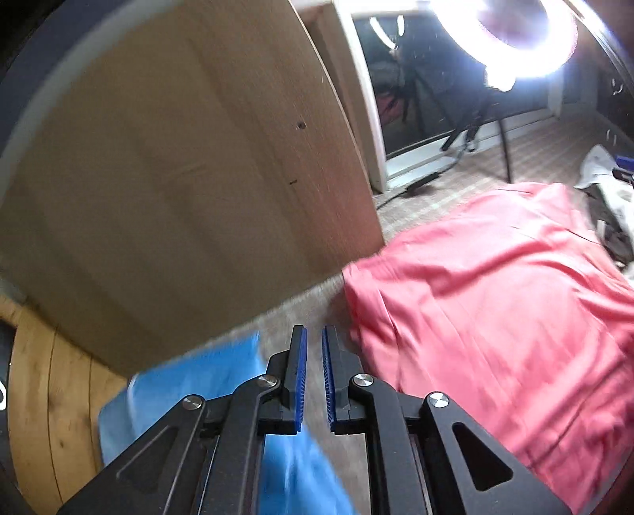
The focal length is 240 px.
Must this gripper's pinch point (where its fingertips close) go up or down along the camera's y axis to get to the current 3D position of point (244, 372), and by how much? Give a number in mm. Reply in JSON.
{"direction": "down", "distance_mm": 47}

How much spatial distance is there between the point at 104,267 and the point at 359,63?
1.347ft

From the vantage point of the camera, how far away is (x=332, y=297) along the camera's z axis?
1.039 feet

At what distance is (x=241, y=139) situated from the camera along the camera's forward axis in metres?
0.192

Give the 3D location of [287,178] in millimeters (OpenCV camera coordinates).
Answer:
(-26, -90, 229)

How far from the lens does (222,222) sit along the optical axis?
235mm

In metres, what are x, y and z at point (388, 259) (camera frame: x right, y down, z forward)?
(0.096, -0.014, 0.307)

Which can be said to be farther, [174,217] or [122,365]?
[122,365]

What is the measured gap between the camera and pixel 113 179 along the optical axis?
6.57 inches

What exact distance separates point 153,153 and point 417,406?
0.847 ft

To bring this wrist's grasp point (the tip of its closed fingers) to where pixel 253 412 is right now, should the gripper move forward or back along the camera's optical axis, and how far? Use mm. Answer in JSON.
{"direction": "back", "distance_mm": 69}

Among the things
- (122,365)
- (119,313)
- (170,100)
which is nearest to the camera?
(170,100)

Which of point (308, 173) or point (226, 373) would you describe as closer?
point (226, 373)

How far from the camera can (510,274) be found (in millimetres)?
249

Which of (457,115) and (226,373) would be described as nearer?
(226,373)

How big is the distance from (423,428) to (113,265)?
319mm

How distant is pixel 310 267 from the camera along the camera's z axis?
30.5 cm

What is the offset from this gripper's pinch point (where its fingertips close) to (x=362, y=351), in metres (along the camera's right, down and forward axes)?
(0.055, 0.056, 0.131)

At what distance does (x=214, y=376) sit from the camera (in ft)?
0.600

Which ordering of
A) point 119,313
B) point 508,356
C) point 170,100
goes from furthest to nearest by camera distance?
point 119,313 > point 508,356 > point 170,100

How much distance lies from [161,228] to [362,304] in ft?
0.769

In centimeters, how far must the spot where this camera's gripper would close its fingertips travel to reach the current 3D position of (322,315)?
17.9

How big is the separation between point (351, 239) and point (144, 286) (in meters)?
0.265

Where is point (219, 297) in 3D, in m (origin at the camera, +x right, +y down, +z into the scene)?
(-0.119, 0.035, 0.293)

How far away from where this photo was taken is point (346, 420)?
6.4 cm

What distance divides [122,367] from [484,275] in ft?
2.014

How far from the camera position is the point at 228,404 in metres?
0.067
